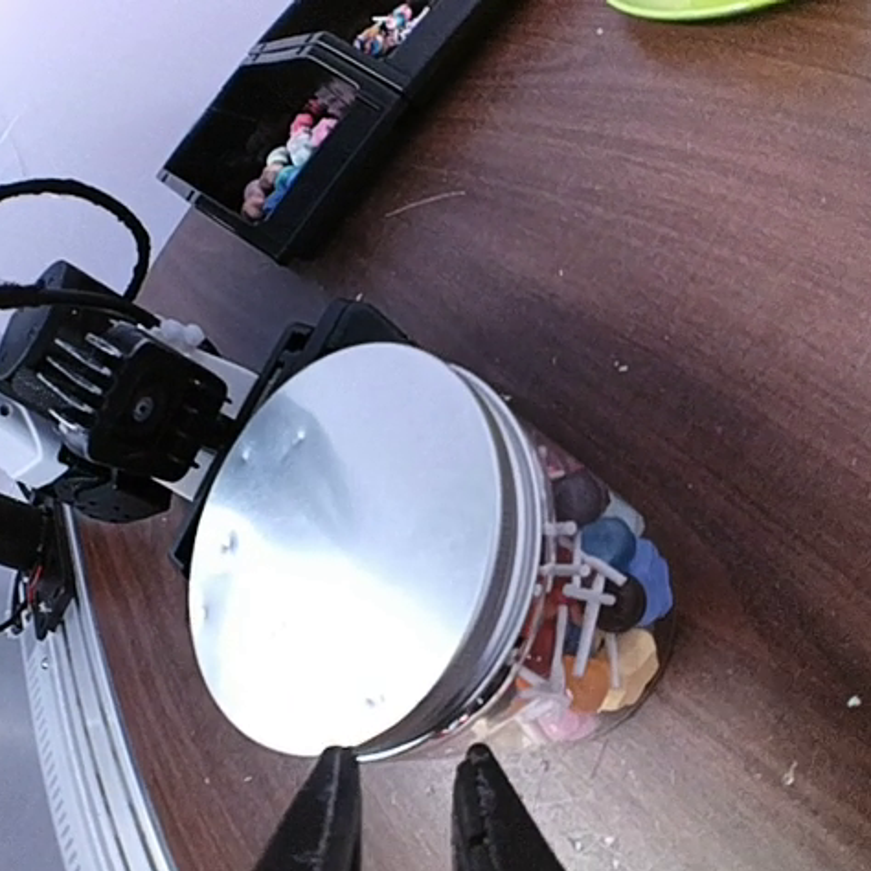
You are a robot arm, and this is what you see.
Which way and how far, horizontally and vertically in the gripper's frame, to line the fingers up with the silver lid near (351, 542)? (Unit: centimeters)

Left by 1.0 centimeters, then up by 2.4 centimeters.

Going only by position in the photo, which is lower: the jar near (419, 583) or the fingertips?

The fingertips.

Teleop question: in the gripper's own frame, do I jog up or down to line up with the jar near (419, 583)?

Up.

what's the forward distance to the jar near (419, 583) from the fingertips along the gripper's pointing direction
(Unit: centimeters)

2.0 centimeters.

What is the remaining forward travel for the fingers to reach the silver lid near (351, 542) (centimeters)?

3.2 centimeters.

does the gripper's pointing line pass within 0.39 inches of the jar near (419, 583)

No.

